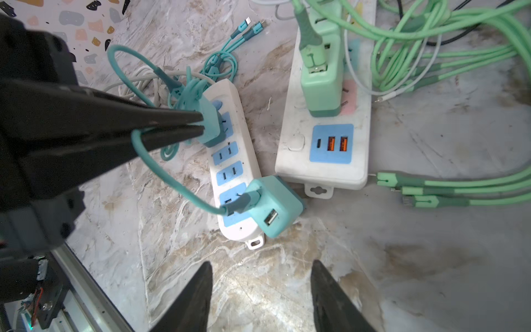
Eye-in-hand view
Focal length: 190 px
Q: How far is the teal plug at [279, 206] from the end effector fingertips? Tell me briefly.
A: The gap is 0.046 m.
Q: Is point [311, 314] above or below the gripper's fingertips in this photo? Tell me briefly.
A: Point [311, 314] appears below the gripper's fingertips in the photo.
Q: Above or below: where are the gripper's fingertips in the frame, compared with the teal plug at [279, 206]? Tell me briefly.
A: In the frame, the gripper's fingertips are below the teal plug at [279, 206].
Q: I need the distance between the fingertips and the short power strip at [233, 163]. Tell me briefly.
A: It measures 0.124 m.
